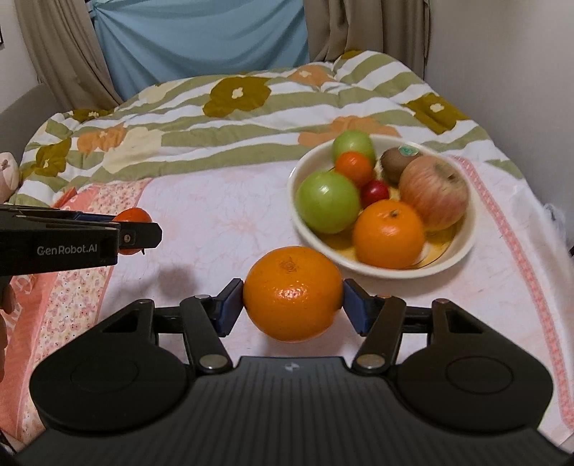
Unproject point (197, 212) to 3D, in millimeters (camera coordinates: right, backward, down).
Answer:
(-109, -300, -12)

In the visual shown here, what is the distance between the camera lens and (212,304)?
0.103 m

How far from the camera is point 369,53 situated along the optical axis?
0.925m

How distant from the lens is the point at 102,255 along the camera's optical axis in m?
0.101

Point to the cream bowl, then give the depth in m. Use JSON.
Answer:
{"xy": [306, 232], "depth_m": 0.222}

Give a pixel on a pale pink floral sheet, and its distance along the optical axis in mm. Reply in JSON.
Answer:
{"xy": [215, 201], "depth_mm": 309}

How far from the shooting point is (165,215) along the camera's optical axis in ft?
0.990

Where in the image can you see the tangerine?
(133,216)

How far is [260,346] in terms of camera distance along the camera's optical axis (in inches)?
7.66

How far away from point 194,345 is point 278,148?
637 millimetres

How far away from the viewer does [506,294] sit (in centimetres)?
19.1

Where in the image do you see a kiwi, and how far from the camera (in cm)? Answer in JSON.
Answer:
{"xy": [396, 160], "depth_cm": 27.0}

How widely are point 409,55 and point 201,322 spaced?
1.524 meters

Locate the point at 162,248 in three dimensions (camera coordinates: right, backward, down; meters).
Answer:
(-0.140, -0.269, 0.029)

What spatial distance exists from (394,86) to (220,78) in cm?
68.4

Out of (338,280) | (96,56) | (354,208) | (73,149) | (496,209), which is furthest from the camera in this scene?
(96,56)

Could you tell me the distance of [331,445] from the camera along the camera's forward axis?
3.4 cm

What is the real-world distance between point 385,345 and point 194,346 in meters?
0.051

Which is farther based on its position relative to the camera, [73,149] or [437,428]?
[73,149]

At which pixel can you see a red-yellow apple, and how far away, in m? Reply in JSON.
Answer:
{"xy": [435, 194], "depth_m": 0.201}

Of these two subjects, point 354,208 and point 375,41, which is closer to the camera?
point 354,208

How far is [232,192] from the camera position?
12.38 inches
